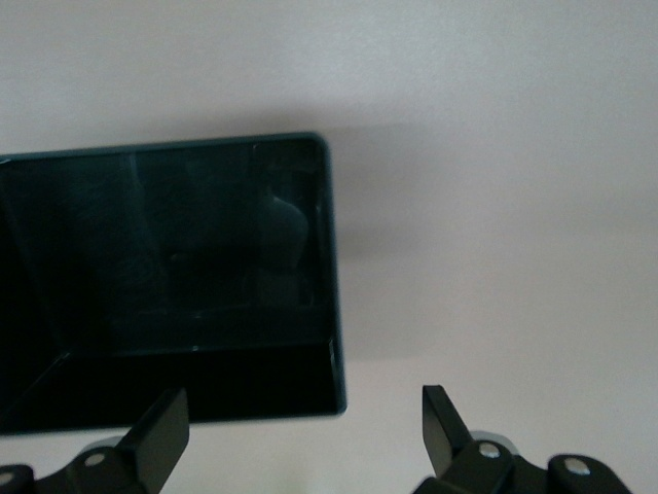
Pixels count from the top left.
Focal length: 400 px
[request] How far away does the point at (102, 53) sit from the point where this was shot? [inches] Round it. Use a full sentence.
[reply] The distance from the camera to the point at (102, 53) comes out to 13 in.
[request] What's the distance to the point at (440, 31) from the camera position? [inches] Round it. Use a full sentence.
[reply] In this image, the depth of the point at (440, 31) is roughly 13 in.
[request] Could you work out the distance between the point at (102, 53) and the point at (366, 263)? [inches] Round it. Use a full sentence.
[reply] The distance from the point at (102, 53) to the point at (366, 263) is 12 in.
